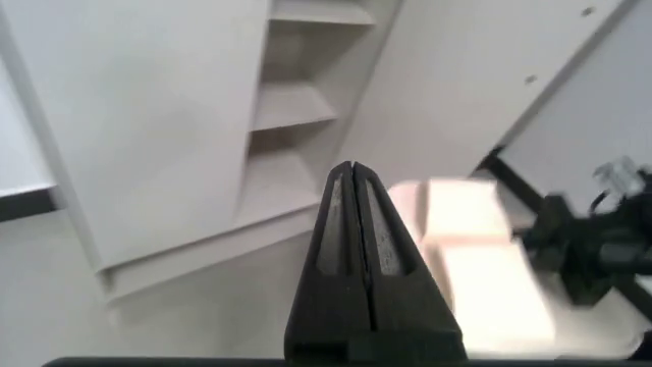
How far away does the spot at x=413, y=21 sit from the point where this was shot? (in inches) Roughly is fine. Don't use digits.
Answer: sixteen inches
How far is the spot at x=163, y=41 from me, looking through this camera? (in inches) Roughly is fine. Don't use digits.
Answer: eleven inches
what is distance of the spot at x=152, y=231 to the camera
(in inches) Roughly is fine. Don't use digits.
Answer: sixteen inches
How far does the camera sit from the spot at x=75, y=156? (in inches) Roughly is fine. Don't use digits.
Answer: eleven inches
If I'm looking through this camera, how far away is the spot at x=536, y=159? (in inches) Roughly is fine. Don't use digits.
Answer: fifty-two inches
How far does the camera sit from the spot at x=553, y=124? (in inches) Roughly is fine. Don't use digits.
Answer: forty-nine inches
What's the z-distance of the spot at x=67, y=137 from the camera? (in inches) Roughly is fine. Don't use digits.
Answer: eleven inches
Tell me how far it is between the spot at x=553, y=124 and the spot at x=75, y=156. (in inches) Roughly is fine. Don't use digits.
Answer: fifty-eight inches
